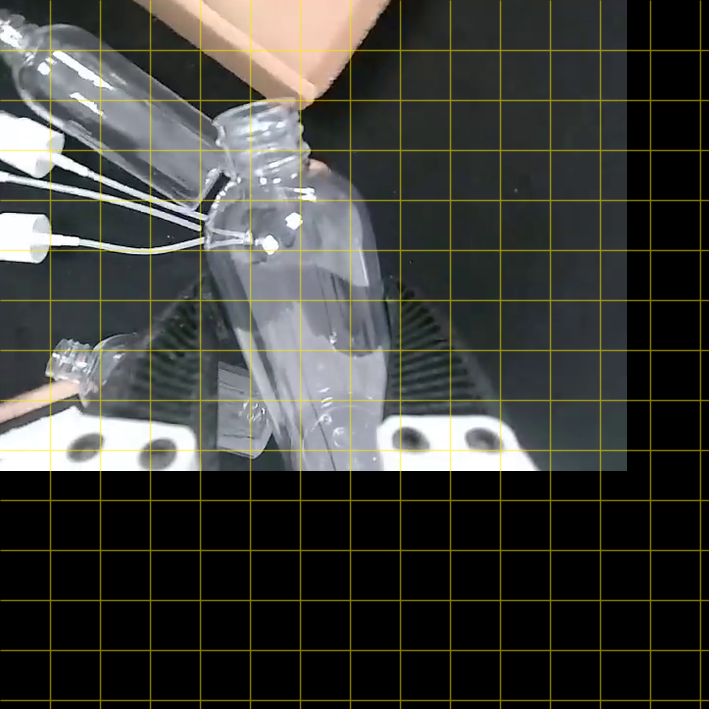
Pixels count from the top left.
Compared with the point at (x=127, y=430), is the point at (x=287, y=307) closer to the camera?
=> No
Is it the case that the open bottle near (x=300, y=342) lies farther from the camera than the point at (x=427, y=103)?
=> No
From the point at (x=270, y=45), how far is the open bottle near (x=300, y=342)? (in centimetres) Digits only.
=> 16.5
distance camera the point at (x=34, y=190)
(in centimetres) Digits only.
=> 21.4
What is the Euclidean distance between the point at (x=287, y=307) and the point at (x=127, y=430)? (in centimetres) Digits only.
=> 4.9
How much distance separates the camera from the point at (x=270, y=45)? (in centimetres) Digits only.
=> 22.6
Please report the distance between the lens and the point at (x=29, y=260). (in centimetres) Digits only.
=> 20.3
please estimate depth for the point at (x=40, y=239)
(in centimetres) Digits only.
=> 20.4
